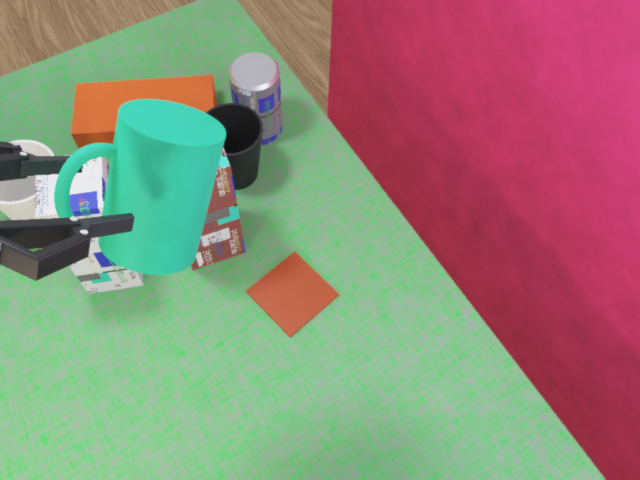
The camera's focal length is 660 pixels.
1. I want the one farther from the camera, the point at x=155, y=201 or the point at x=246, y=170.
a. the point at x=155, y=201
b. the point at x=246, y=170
b
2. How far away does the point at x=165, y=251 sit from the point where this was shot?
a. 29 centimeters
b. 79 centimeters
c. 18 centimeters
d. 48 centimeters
d
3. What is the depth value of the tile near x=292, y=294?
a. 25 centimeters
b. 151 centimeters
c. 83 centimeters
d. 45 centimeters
c
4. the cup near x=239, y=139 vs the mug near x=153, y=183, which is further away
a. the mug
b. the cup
b
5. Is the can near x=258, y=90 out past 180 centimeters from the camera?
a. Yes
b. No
b
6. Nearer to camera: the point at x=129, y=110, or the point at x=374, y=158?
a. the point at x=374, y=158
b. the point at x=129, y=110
b
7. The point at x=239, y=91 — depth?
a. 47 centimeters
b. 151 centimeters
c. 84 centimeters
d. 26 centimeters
c
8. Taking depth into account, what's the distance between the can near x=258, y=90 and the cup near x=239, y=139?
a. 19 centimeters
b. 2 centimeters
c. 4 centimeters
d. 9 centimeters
d
